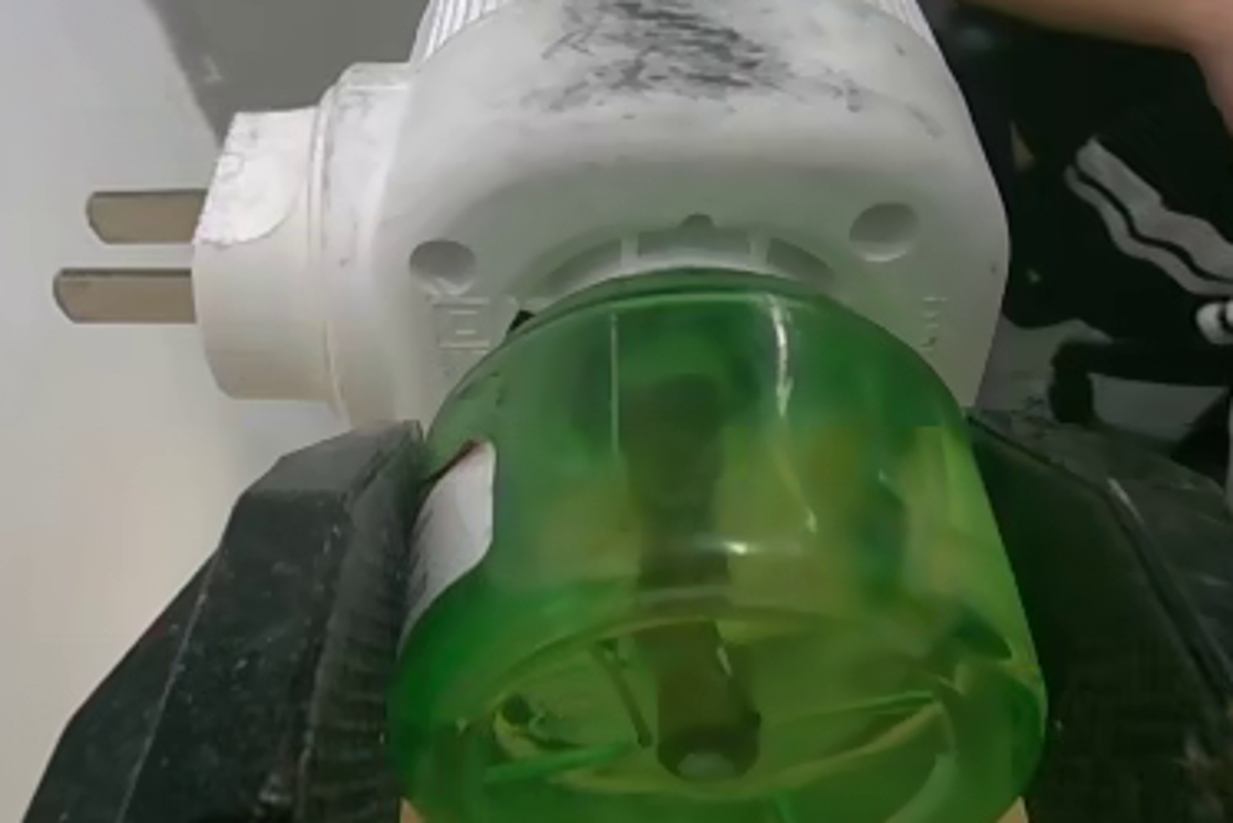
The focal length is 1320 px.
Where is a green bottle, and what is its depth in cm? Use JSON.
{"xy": [715, 672], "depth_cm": 7.5}
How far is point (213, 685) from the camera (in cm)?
6.5
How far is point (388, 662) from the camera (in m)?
0.079
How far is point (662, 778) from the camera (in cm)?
8.3
